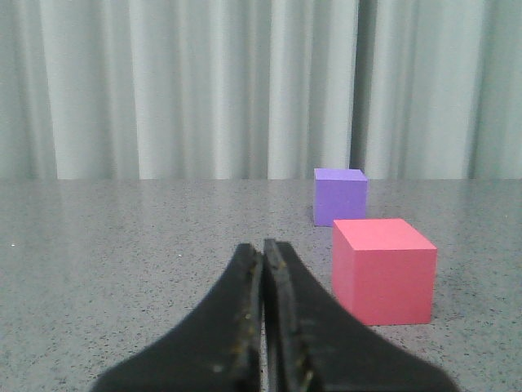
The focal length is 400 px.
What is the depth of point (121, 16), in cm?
67.4
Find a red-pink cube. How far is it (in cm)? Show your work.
Location: (383, 269)
Opposite edges: (384, 219), (384, 324)
Size in the image = 324 - 219 = 105 px
Physical size ~ 8.2 cm
Distance = focal length * physical size / size in the image = 400 * 8.2 / 105 = 31.2 cm
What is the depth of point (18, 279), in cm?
36.5
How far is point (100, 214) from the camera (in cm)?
53.7
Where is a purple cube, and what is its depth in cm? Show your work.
Location: (341, 188)
Opposite edges: (315, 197), (365, 197)
Size in the image = 365 - 315 = 50 px
Physical size ~ 6.0 cm
Distance = focal length * physical size / size in the image = 400 * 6.0 / 50 = 48.0 cm
